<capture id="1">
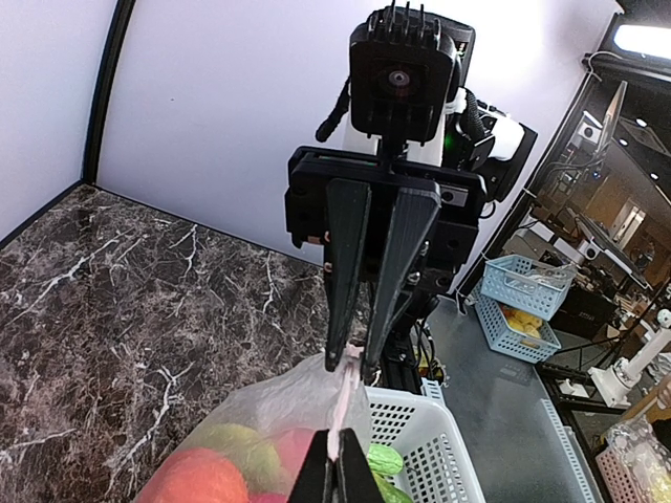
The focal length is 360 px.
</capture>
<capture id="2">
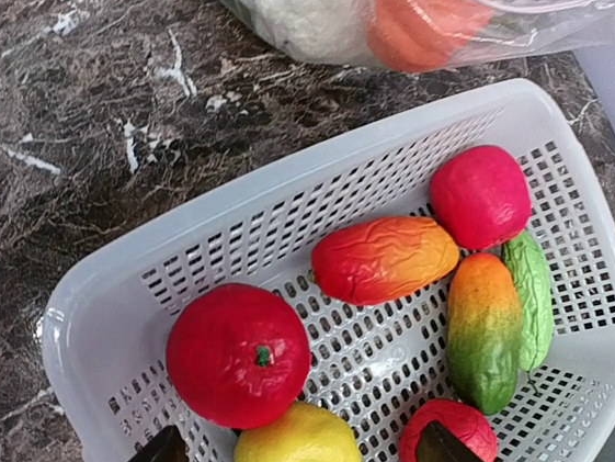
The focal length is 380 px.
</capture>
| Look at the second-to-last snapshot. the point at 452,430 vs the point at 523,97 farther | The point at 523,97 |
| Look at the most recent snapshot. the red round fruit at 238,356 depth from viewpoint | 157 mm |
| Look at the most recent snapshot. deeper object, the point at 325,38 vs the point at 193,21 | The point at 193,21 |
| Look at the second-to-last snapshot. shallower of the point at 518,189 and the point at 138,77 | The point at 138,77 |
